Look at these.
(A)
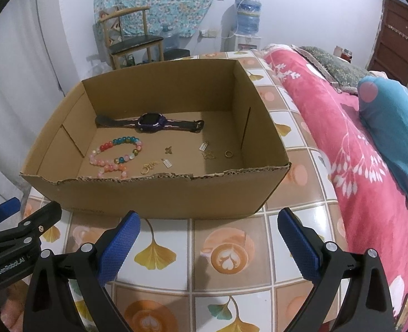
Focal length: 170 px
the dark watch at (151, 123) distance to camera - 30 cm.
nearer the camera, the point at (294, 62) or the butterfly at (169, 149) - The butterfly at (169, 149).
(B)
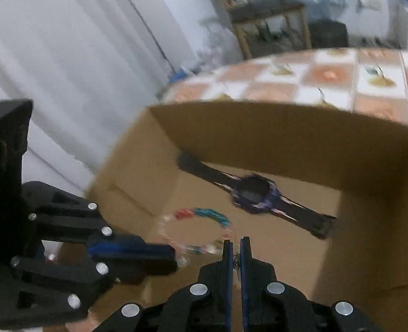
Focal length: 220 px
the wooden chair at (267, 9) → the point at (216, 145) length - 106 cm.
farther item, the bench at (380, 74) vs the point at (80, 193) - The point at (80, 193).
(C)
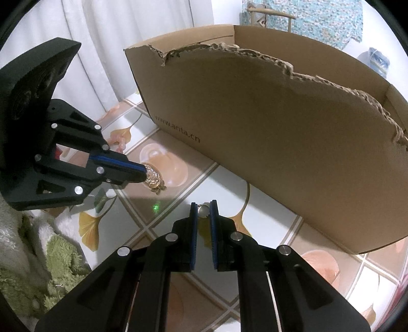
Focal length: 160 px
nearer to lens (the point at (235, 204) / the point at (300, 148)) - The point at (300, 148).
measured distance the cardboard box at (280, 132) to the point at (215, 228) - 7 cm.
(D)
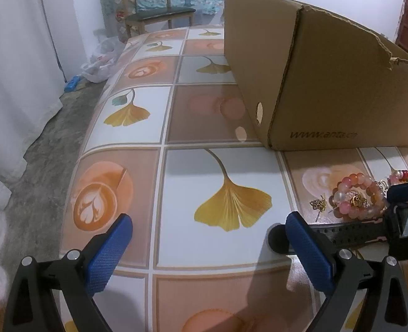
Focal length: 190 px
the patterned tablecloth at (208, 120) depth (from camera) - 18 cm.
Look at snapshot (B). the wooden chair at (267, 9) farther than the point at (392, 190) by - 75 cm.
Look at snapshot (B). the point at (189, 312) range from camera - 6 cm.
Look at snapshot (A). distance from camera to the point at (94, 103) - 29 cm.
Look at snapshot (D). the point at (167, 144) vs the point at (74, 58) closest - The point at (167, 144).
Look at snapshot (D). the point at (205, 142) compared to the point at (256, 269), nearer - The point at (256, 269).
